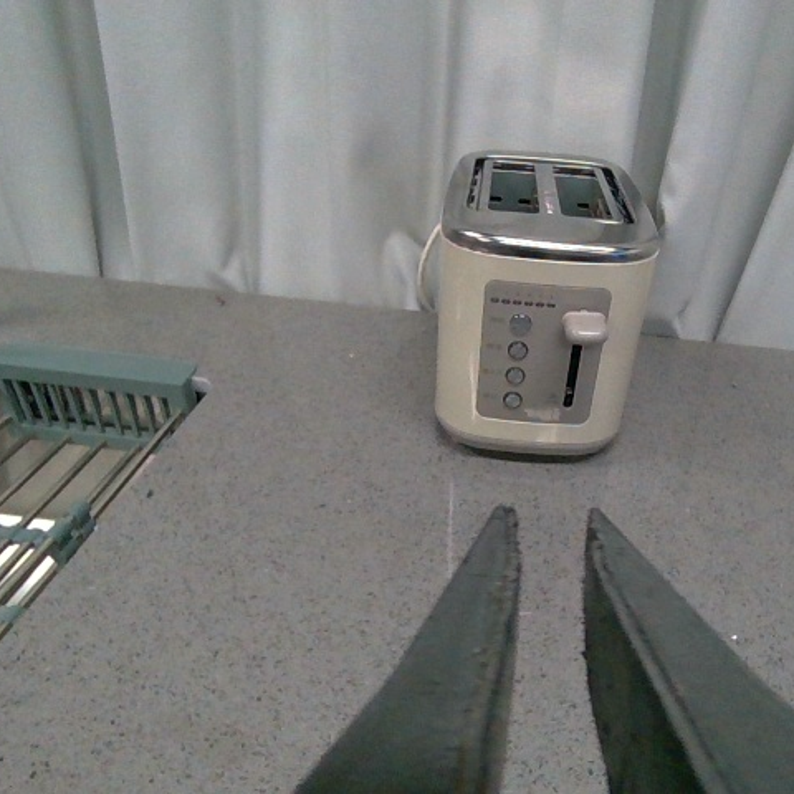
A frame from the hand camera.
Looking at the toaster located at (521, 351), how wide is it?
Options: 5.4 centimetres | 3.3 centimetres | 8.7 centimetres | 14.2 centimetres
14.2 centimetres
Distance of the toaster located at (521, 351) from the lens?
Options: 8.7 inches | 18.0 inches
18.0 inches
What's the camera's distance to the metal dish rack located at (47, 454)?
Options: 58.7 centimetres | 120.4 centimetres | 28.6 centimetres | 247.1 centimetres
58.7 centimetres
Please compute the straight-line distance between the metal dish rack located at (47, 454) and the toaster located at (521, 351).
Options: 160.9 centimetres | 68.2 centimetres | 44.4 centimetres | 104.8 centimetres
44.4 centimetres
